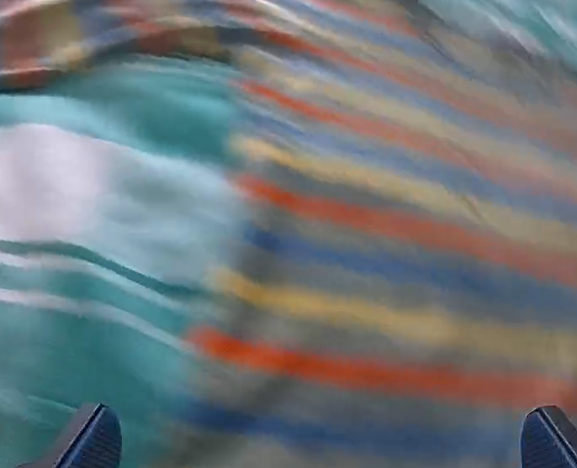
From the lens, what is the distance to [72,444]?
0.088 meters

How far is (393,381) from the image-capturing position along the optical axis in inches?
7.20

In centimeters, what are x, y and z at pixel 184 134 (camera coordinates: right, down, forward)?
(-5.1, -4.9, 24.9)

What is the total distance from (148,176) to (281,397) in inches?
4.58

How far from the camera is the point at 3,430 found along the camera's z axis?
13.9 cm

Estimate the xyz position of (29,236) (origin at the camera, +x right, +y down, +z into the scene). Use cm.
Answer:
(-10.4, 0.0, 18.9)

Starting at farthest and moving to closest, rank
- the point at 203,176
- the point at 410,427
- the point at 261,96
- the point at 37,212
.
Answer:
the point at 261,96, the point at 203,176, the point at 37,212, the point at 410,427

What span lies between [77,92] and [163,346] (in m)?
0.162

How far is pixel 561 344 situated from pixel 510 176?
4.77 inches

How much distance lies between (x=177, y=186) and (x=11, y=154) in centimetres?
8.4

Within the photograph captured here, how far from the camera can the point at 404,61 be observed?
1.192ft

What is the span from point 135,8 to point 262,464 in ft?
0.973

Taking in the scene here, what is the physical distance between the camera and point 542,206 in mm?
284

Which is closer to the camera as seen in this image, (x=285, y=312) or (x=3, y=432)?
(x=3, y=432)

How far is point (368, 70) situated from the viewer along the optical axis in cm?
33.7

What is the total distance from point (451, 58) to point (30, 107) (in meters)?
0.314

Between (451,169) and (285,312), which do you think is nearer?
(285,312)

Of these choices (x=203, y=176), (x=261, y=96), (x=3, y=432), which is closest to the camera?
(x=3, y=432)

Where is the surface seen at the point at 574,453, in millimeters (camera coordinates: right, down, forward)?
(55, 42, 82)

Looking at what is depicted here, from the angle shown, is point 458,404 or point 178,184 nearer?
point 458,404

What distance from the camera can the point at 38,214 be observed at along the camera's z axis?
19.7cm

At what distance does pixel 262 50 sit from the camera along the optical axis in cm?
31.4

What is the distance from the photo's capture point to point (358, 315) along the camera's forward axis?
198 mm
